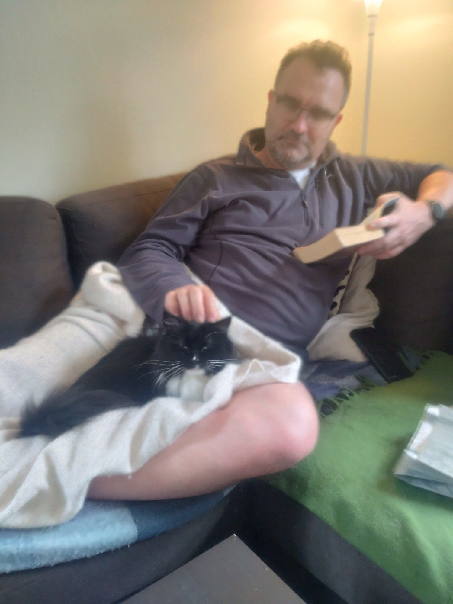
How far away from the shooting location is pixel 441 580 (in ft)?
1.52

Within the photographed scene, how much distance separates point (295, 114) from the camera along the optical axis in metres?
0.88

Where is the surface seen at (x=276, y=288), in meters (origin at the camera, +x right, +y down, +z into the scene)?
(0.11, -0.03, 0.86)

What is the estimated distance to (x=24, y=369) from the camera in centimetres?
66

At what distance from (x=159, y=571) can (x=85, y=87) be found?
1.10m

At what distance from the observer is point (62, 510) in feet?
1.64

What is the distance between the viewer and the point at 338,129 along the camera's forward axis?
60.9 inches

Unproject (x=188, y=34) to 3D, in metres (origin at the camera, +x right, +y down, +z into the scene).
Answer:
(-0.11, -0.80, 1.13)

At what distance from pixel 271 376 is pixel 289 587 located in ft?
0.92

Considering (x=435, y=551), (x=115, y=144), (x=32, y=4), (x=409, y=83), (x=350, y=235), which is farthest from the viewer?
(x=409, y=83)

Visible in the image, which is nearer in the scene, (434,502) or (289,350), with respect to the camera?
(434,502)

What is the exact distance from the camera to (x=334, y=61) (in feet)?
2.77

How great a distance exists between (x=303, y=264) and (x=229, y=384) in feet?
1.26

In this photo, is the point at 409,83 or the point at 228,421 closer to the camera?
the point at 228,421

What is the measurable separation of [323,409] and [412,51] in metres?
1.33

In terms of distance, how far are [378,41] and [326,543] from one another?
163cm

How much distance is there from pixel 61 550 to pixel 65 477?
9 cm

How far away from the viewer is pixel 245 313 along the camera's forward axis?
83 centimetres

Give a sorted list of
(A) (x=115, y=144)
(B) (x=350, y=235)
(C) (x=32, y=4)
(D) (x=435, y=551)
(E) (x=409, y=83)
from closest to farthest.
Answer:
(D) (x=435, y=551)
(B) (x=350, y=235)
(C) (x=32, y=4)
(A) (x=115, y=144)
(E) (x=409, y=83)

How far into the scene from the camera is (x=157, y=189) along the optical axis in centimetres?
106

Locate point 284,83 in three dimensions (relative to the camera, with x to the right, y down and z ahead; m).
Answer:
(0.14, -0.51, 0.88)

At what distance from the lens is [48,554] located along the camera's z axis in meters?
0.49

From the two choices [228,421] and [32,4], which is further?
[32,4]
